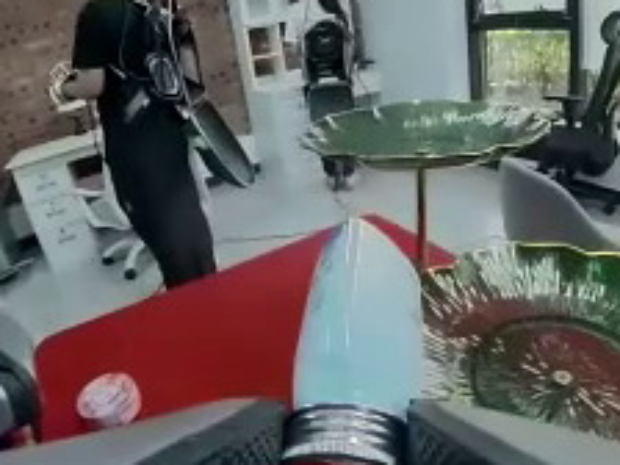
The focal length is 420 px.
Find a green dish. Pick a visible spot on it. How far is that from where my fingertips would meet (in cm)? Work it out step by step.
Where the fingertips would meet: at (327, 401), depth: about 10.7 cm
Green dish: at (430, 131), depth: about 28.6 cm
Ahead = object depth - fingertip depth = 28.6 - 10.7 = 17.9 cm
Right of the fingertips: about 6.1 cm
Down from the fingertips: about -10.3 cm
Total distance = sqrt(ahead^2 + right^2 + down^2) = sqrt(17.9^2 + 6.1^2 + (-10.3)^2) = 21.5 cm
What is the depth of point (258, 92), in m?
3.23
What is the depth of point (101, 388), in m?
0.41
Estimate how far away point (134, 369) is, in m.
0.47
